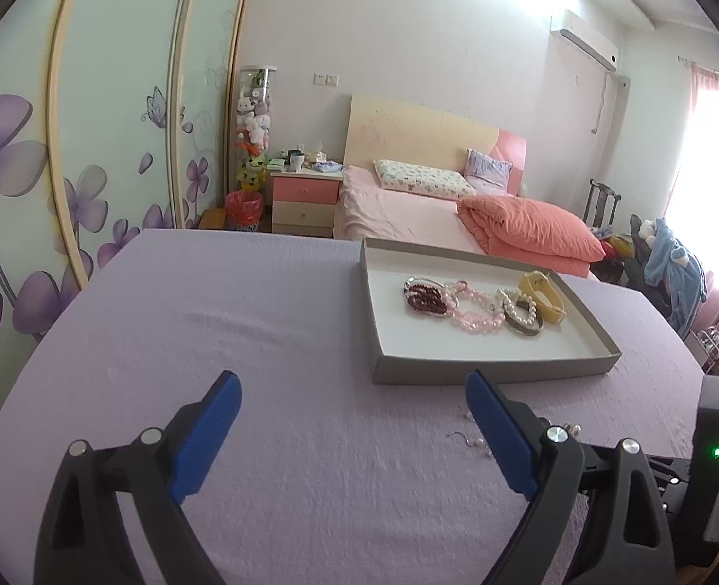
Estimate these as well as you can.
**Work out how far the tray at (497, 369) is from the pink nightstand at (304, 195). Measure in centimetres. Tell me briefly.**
About 183.3 cm apart.

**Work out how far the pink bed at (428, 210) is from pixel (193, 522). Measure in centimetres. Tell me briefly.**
About 164.1 cm apart.

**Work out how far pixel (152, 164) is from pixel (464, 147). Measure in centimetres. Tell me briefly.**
About 206.9 cm apart.

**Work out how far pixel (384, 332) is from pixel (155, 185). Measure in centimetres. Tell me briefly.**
About 132.4 cm apart.

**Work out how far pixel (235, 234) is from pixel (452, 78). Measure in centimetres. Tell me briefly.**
About 221.3 cm apart.

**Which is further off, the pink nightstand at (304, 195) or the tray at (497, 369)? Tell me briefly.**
I'd go with the pink nightstand.

